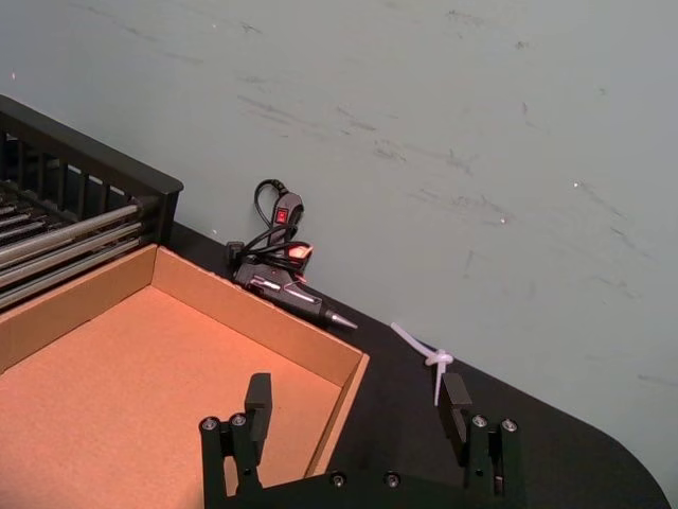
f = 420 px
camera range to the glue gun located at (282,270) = 39.2 centimeters
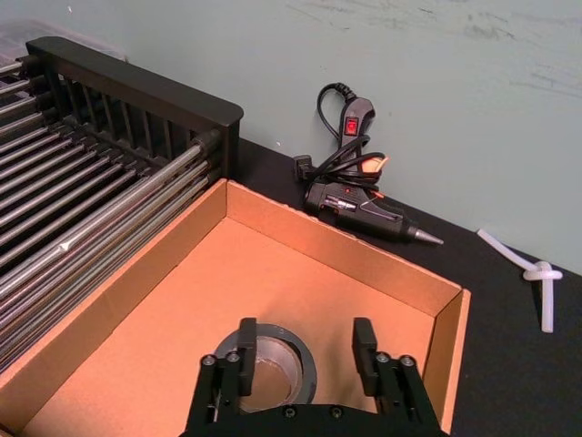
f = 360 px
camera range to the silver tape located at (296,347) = 20.7 centimeters
